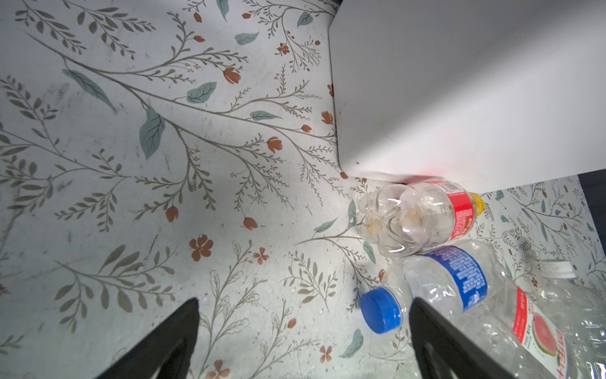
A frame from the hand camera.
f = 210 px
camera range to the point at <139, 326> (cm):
13.4
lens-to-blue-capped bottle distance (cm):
18.8
